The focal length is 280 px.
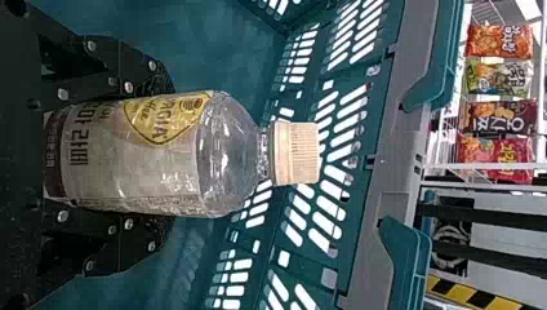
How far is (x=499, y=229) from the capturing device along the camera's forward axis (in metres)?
1.54

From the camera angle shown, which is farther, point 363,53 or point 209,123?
point 363,53

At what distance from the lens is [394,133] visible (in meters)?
0.19

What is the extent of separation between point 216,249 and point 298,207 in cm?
14.7

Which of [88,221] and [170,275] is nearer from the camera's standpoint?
[88,221]

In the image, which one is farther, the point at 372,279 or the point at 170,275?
the point at 170,275

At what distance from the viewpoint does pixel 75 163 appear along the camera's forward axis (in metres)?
0.13

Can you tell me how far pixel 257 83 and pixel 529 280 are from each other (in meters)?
1.77

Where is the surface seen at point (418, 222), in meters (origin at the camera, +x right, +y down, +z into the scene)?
(0.900, 0.440, 1.778)

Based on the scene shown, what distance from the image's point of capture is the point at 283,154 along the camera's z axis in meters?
0.14

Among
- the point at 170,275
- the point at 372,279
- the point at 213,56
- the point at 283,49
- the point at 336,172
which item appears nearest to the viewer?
the point at 372,279

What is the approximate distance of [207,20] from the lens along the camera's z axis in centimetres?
35.2

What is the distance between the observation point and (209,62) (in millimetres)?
352

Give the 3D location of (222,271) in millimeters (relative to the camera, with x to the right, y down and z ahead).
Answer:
(-62, 134, 316)

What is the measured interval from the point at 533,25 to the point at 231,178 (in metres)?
1.53

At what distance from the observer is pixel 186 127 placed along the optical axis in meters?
0.12

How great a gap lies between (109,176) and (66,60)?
0.06m

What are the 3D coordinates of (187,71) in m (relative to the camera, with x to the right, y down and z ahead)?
(-0.108, -0.099, 0.336)

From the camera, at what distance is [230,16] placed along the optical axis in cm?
37.0

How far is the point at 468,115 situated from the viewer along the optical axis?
3.630 feet

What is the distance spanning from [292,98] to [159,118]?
0.724 feet

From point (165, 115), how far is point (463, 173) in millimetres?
1175

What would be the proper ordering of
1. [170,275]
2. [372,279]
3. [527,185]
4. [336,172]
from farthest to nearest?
[527,185], [170,275], [336,172], [372,279]
